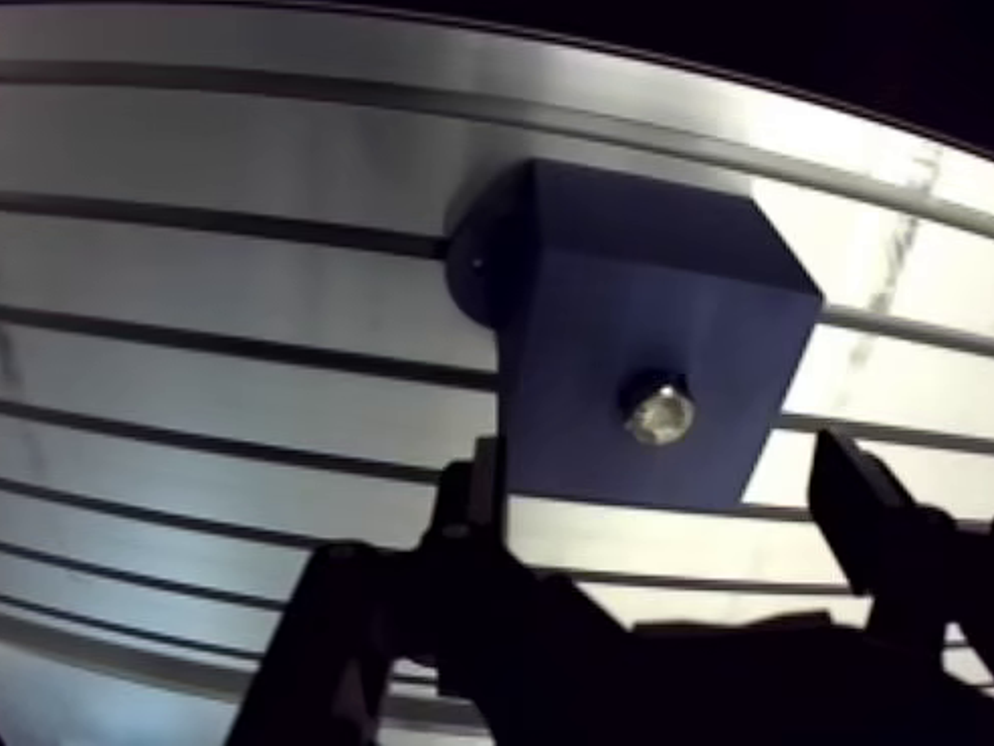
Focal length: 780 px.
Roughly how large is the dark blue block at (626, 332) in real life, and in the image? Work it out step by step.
Actual span ≈ 9.8 cm
Edge pixels: (599, 499), (652, 180)
Span in the image = √((652 − 599)² + (499 − 180)²) = 323 px
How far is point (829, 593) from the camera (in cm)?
36.5
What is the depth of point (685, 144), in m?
0.241
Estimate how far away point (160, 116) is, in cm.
22.5
